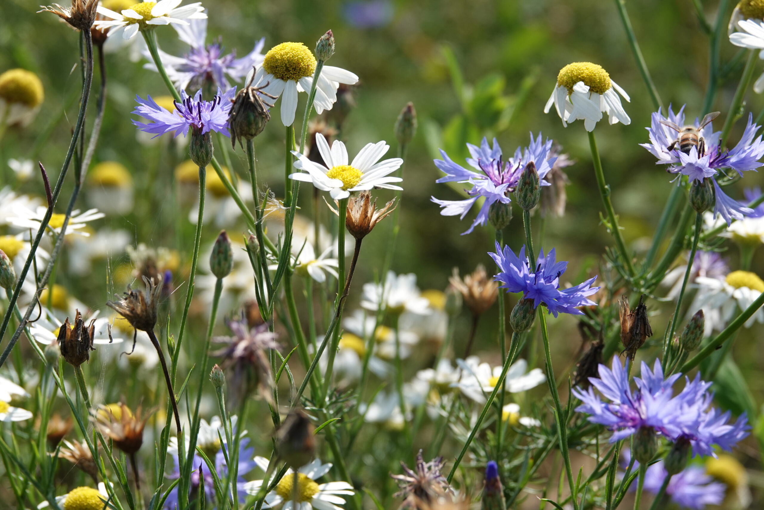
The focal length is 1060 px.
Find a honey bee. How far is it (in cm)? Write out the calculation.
Position in the image: (691, 135)
Endpoints: (666, 148), (719, 112)
Size in pixels = sqrt((719 - 666)^2 + (148 - 112)^2) = 64 px
Physical size: about 1.5 cm
Distance = focal length * physical size / size in pixels = 1060 * 1.5 / 64 = 24.8 cm
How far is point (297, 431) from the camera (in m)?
0.203
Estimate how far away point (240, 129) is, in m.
0.231
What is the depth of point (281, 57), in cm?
25.1
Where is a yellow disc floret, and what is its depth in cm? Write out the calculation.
Position in the image: (289, 61)
Endpoints: (263, 60), (315, 62)
Size in pixels = sqrt((315 - 263)^2 + (62 - 60)^2) = 52 px
Physical size: about 1.2 cm
Distance = focal length * physical size / size in pixels = 1060 * 1.2 / 52 = 24.5 cm
